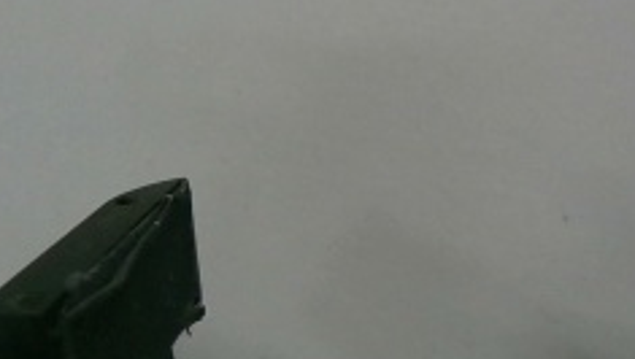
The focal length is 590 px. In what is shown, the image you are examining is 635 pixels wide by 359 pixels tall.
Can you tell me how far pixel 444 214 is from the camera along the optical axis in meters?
0.135

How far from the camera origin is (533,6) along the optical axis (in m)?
0.165

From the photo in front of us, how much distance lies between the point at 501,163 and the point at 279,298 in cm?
6.2

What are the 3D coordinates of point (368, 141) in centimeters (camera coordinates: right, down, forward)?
(1.3, -1.0, 14.8)

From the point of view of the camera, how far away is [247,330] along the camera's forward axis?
128 millimetres

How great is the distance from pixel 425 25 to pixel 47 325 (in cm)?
13.2

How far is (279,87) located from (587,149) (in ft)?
0.269

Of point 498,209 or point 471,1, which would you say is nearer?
point 498,209

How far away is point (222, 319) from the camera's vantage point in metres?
0.130

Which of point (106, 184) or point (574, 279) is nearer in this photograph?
point (574, 279)

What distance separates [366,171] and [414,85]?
3.0 centimetres

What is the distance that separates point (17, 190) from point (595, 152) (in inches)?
5.63

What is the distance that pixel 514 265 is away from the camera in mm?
127

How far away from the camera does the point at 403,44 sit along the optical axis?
164 millimetres

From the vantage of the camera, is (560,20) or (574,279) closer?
(574,279)

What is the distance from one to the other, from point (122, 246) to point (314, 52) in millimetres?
102

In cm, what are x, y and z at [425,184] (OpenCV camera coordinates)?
(2.6, 0.1, 14.0)

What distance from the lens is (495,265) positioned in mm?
127

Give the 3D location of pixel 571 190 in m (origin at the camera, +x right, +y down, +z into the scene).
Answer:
(0.061, 0.003, 0.134)

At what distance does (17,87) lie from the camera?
173mm

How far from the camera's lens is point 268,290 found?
0.433 ft
